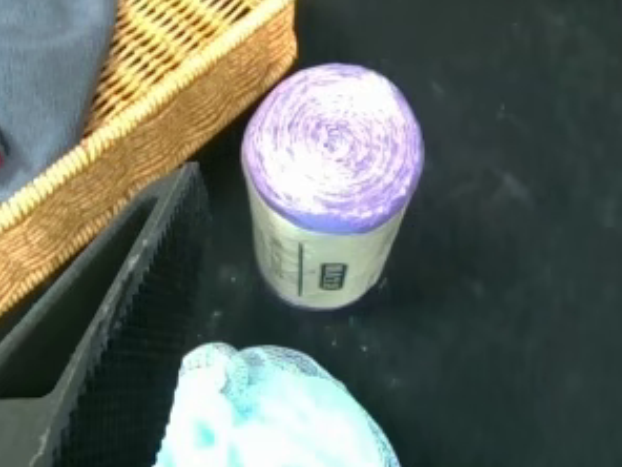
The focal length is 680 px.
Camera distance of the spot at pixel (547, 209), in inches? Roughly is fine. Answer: 14 inches
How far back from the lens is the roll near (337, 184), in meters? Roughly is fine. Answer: 0.23 meters
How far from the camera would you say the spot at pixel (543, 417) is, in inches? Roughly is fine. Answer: 12 inches
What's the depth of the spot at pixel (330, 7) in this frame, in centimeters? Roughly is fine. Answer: 39 centimeters
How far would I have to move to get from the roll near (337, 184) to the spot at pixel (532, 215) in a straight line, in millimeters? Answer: 162 millimeters
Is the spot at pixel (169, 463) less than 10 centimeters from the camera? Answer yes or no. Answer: no
